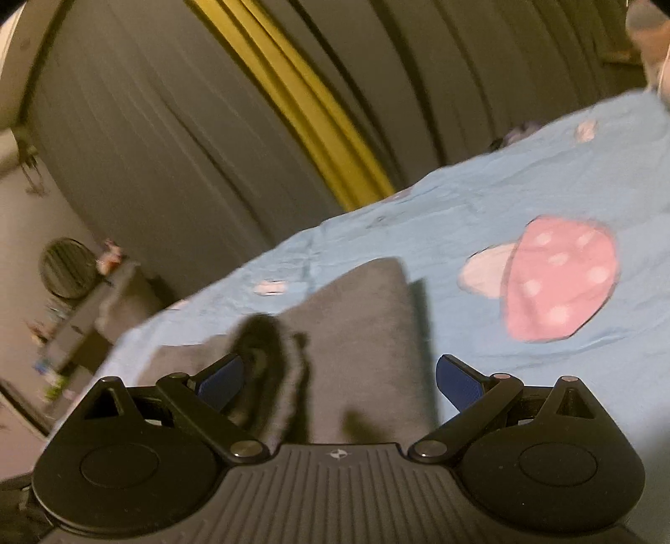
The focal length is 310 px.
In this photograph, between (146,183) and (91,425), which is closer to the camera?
(91,425)

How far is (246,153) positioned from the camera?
3.703 feet

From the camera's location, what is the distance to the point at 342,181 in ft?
3.659

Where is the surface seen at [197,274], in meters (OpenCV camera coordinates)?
(-0.795, -0.068, 1.588)

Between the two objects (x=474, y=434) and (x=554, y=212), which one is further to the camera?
(x=554, y=212)

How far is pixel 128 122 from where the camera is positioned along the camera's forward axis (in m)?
1.086

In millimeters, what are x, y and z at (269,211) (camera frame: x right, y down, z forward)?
(-302, -324, 1274)

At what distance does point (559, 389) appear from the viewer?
0.238 feet

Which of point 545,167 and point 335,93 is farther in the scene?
point 335,93

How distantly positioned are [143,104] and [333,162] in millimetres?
961

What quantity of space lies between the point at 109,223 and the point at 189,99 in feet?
3.429

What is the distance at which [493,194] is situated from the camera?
317mm

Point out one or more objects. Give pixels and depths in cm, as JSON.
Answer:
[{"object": "pants", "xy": [364, 334], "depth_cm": 22.0}]

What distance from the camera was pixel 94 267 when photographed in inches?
66.91

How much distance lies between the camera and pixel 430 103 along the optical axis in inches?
36.26

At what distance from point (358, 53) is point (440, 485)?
1.168 m

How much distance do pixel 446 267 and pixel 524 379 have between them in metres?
0.140

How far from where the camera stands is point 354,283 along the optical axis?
259 millimetres
